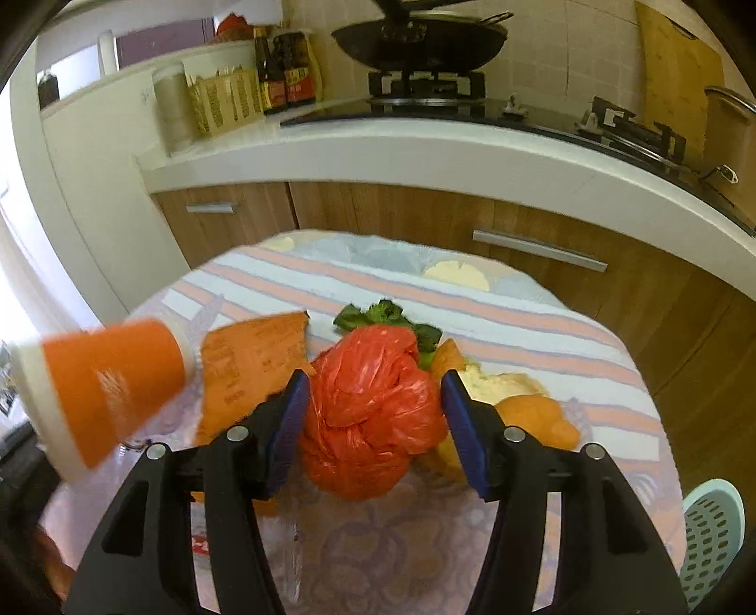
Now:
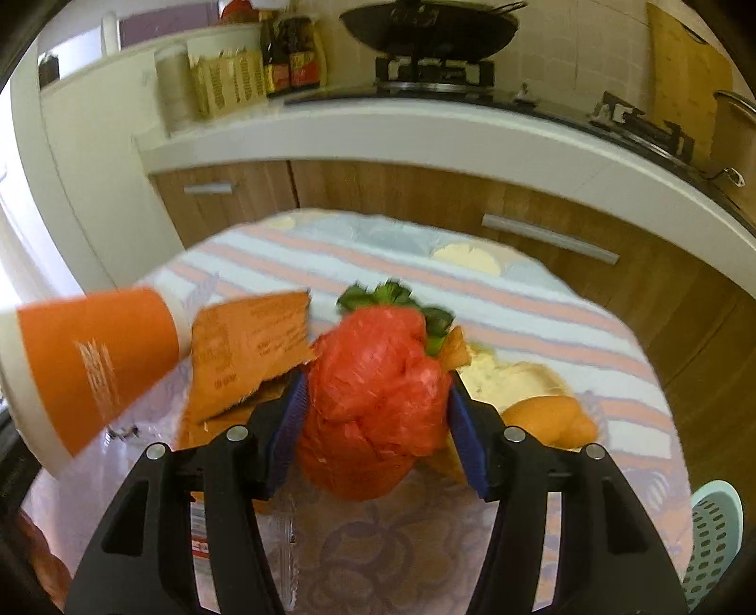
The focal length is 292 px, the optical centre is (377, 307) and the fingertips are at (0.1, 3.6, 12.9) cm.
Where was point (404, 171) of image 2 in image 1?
[397, 191]
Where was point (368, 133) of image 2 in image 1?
[361, 157]
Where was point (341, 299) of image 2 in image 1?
[337, 319]
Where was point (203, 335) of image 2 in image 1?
[211, 355]
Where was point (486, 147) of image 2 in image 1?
[474, 167]
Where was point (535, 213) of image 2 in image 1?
[523, 227]
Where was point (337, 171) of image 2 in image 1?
[333, 193]
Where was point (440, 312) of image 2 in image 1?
[430, 329]
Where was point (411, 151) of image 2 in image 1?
[403, 173]
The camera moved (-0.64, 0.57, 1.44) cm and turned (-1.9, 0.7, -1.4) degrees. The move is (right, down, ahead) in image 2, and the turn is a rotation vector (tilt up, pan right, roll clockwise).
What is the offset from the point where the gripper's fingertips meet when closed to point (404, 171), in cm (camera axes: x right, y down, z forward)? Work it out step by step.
In image 1: (397, 191)
Lens distortion: small
Corrected for the turn = (397, 191) rotated by (1.9, -0.7, 1.4) degrees = (397, 180)
Disparity in y = 180 - 171 = 9 px, too small to triangulate
Depth ≈ 25.9 cm
Right of the camera ≈ 2.6 cm
Down from the camera ≈ -13.2 cm
From the fingertips = (right, down, depth) - fingertips = (2.6, -13.2, 25.9) - (0.1, 3.6, 12.9) = (2.5, -16.8, 13.0) cm
Between the fingers? no
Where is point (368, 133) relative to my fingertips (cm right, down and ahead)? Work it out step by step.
In image 1: (361, 157)
Lens distortion: too large to triangulate
Depth ≈ 23.4 cm
Right of the camera ≈ -0.8 cm
Down from the camera ≈ -16.0 cm
From the fingertips = (right, down, depth) - fingertips = (-0.8, -16.0, 23.4) - (0.1, 3.6, 12.9) = (-0.9, -19.6, 10.5) cm
Between the fingers? no
